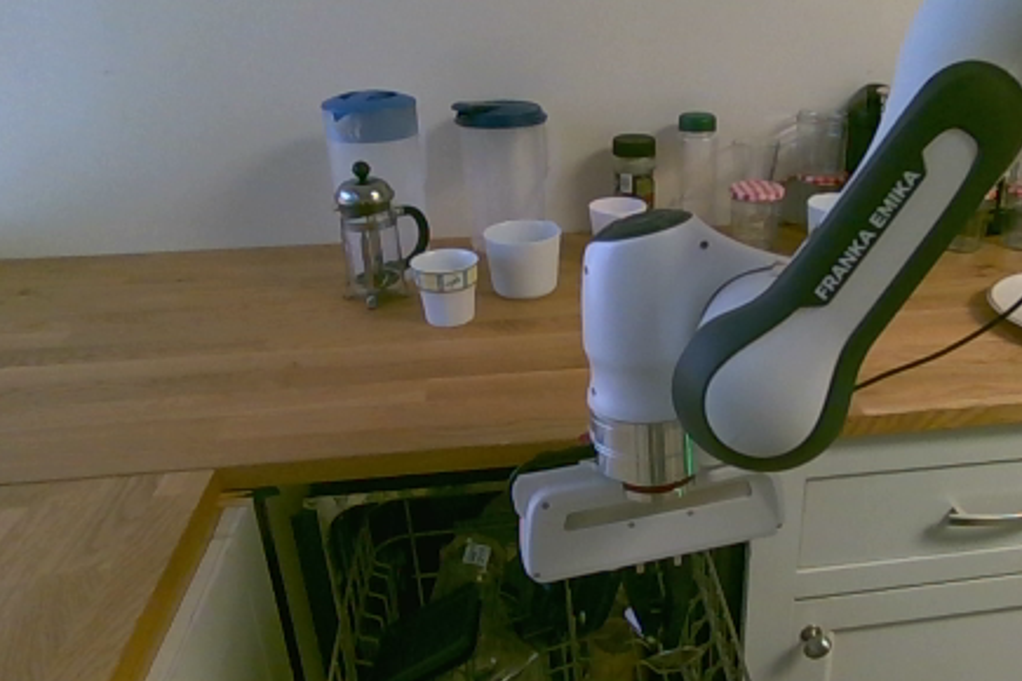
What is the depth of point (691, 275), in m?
0.599
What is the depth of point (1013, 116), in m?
0.466
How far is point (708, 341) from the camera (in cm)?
51.6
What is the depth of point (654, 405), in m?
0.618
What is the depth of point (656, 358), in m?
0.604
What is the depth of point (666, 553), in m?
0.686
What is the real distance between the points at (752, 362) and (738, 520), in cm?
22.6
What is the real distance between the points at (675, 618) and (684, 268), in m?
0.285
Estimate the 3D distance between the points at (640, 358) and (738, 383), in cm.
11.3
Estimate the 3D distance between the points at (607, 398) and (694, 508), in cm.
11.5
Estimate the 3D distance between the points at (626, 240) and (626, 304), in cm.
4.0
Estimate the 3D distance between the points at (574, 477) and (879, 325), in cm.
25.8
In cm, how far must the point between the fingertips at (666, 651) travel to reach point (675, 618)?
4.0
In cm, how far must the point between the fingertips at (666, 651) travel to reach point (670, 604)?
5.2
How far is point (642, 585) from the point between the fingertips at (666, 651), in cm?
7.6
